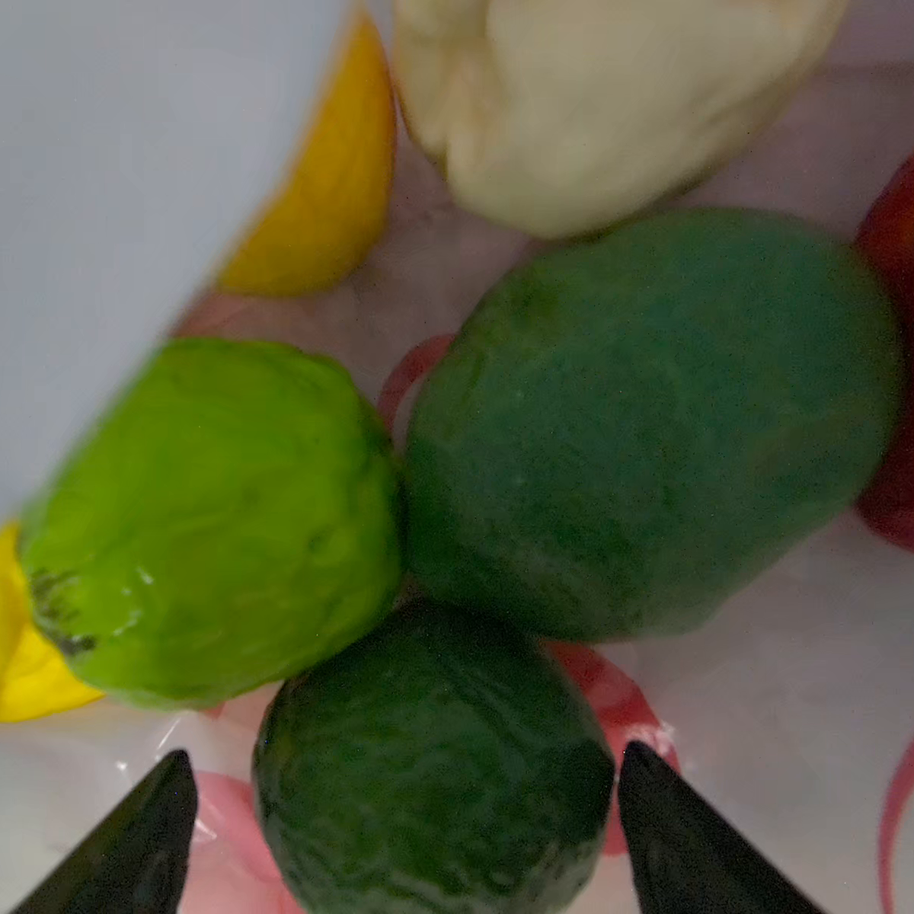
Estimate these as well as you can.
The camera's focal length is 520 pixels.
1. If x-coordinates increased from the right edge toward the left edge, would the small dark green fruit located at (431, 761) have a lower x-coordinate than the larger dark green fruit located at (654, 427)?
No.
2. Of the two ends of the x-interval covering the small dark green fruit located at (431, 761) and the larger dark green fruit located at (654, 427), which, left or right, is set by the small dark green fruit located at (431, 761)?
Left.
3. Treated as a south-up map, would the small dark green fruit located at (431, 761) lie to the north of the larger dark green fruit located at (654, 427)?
Yes.
